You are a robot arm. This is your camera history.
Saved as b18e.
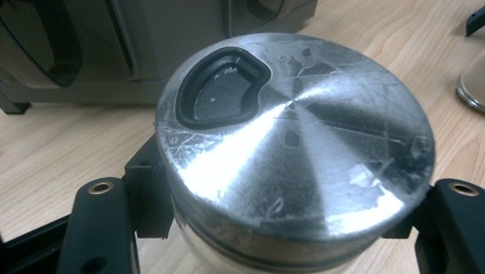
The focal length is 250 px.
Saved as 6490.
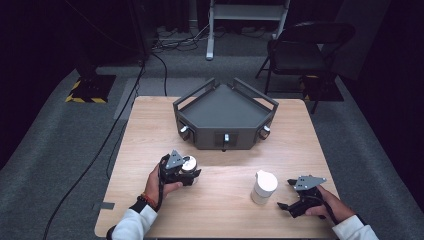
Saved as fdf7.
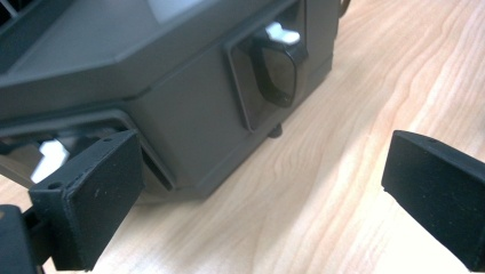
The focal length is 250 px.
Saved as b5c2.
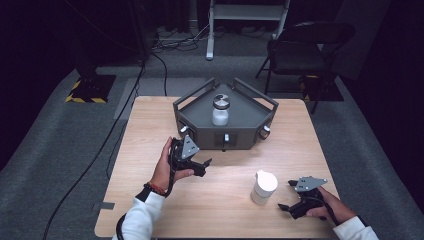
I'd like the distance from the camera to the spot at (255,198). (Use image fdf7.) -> approximately 7.6 inches
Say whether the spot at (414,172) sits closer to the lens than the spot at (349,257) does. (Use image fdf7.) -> yes
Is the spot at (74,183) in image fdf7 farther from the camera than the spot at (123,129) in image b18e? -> no
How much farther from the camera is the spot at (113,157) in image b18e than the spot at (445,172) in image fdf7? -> 3.4 inches
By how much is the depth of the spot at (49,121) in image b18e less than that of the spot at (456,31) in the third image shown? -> 4.6 inches
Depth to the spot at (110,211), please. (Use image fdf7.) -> approximately 2.7 inches
